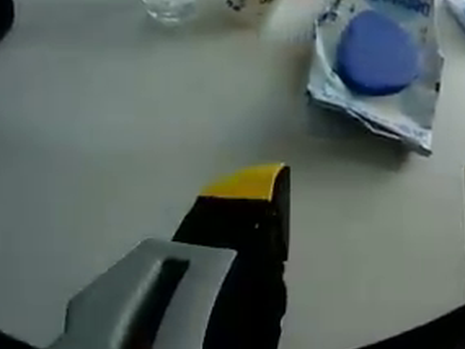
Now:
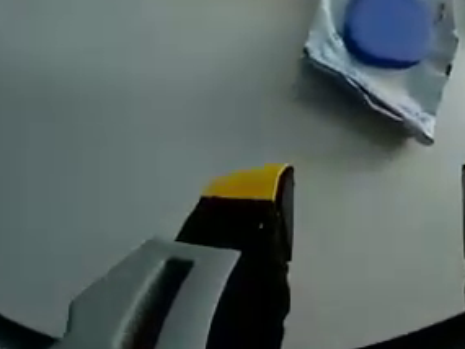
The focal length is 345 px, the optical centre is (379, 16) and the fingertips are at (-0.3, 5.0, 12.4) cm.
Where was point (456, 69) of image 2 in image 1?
[444, 84]
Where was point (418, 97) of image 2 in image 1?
[413, 115]
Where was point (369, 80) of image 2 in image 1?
[367, 109]
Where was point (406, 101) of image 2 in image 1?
[403, 121]
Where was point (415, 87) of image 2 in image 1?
[409, 107]
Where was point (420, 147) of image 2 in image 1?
[419, 159]
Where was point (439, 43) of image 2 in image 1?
[427, 63]
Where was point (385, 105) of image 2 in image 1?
[385, 127]
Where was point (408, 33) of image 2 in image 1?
[397, 59]
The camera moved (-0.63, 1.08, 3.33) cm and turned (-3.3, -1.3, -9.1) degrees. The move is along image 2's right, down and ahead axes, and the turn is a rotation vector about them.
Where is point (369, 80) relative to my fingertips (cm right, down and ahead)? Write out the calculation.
Match in image 1: (367, 109)
Lens distortion: small
Corrected for the turn = (367, 109) rotated by (3.3, 1.3, 9.1) degrees = (362, 86)
Parallax in x = 362 − 369 = -7 px, too small to triangulate
Depth ≈ 23.1 cm
Right of the camera = (x − centre x) × depth ÷ focal length = (369 − 379) × 23.1 ÷ 345 = -0.7 cm
Down from the camera = (y − centre y) × depth ÷ focal length = (80 − 16) × 23.1 ÷ 345 = 4.3 cm
From the fingertips = (right, down, depth) − fingertips = (-0.7, 4.3, 23.1) − (-0.3, 5.0, 12.4) = (-0.4, -0.7, 10.7) cm
Between the fingers? no
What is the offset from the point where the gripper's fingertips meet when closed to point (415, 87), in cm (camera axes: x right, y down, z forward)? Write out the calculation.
Match in image 1: (409, 107)
Lens distortion: small
Corrected for the turn = (409, 107) rotated by (3.3, 1.3, 9.1) degrees = (403, 90)
Parallax in x = 403 − 415 = -12 px
Pixels from centre = 403 − 379 = 24 px
Depth = (focal length × move right − pixels from centre × move ahead) ÷ parallax = (345 × (-0.63) − 24 × 3.33) ÷ (-12) = (-217.35 − 79.92) ÷ (-12) = -297.27 ÷ (-12) = 24.8 cm
Right of the camera = (x − centre x) × depth ÷ focal length = (415 − 379) × 24.8 ÷ 345 = 2.6 cm
Down from the camera = (y − centre y) × depth ÷ focal length = (87 − 16) × 24.8 ÷ 345 = 5.1 cm
From the fingertips = (right, down, depth) − fingertips = (2.6, 5.1, 24.8) − (-0.3, 5.0, 12.4) = (2.9, 0.1, 12.4) cm
Between the fingers? no
